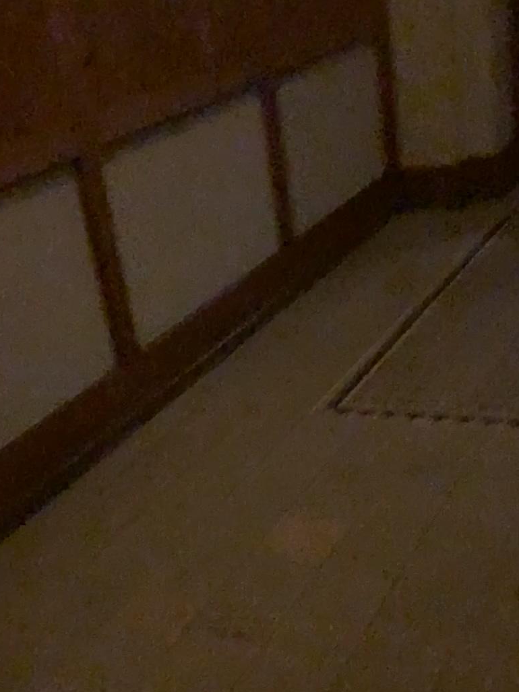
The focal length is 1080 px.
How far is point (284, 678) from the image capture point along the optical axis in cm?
216

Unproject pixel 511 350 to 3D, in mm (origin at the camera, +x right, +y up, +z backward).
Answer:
(845, -14, -3602)

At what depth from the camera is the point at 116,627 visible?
7.91 ft

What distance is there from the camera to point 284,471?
9.86 feet

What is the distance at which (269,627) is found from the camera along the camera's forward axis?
234 centimetres

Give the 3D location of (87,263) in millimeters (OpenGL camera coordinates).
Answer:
(-520, 244, -3290)

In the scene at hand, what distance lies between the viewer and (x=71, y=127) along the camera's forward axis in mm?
3172

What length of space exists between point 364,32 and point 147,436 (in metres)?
2.62

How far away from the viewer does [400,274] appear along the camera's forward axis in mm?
4503

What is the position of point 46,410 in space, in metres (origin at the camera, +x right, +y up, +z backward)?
(-0.62, -0.19, -3.15)

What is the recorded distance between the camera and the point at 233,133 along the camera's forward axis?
407cm

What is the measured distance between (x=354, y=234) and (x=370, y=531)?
258 cm

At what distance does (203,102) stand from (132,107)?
0.46 meters

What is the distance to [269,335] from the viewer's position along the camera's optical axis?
405cm

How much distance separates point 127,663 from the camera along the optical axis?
2281mm
